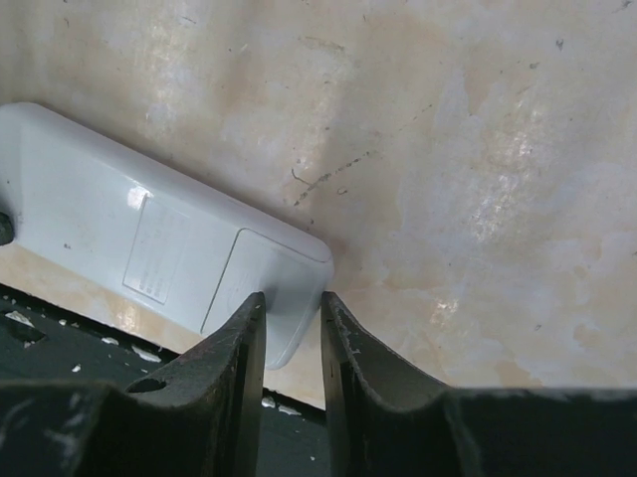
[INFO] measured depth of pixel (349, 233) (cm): 15.7
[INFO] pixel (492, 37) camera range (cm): 13.0
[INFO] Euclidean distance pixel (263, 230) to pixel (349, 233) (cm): 3.2
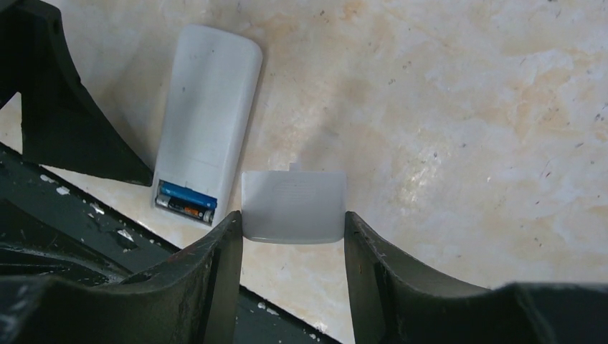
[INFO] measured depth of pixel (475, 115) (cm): 19.0
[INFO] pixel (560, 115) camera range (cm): 18.3
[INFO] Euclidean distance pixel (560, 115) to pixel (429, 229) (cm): 10.3
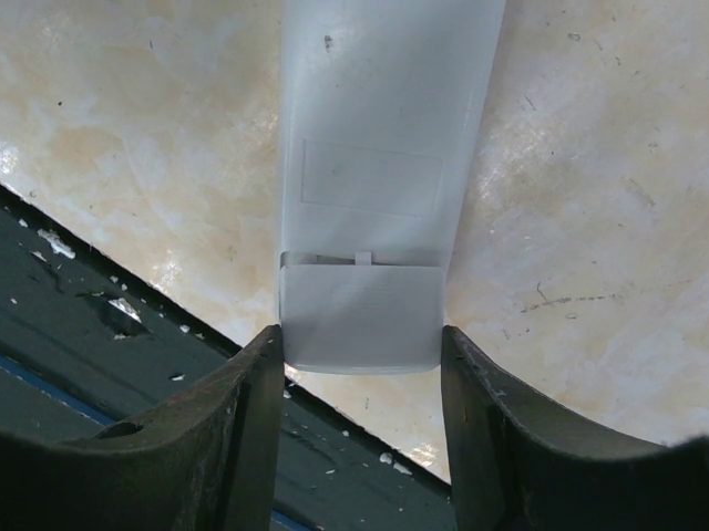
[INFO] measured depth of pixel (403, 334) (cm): 14.4
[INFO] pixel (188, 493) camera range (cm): 6.2
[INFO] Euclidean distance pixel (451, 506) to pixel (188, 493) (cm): 18.6
